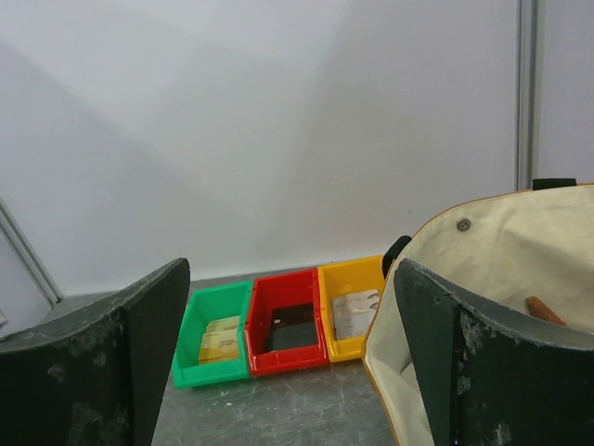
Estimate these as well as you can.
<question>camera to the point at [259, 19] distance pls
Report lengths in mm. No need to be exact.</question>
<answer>654 mm</answer>
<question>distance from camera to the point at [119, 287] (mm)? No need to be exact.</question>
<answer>986 mm</answer>
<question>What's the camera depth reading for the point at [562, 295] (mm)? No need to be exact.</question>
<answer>360 mm</answer>
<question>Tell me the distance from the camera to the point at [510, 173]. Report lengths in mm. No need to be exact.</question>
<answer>707 mm</answer>
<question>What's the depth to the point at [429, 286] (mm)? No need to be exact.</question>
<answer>113 mm</answer>
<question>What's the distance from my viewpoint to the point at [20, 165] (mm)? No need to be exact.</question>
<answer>860 mm</answer>
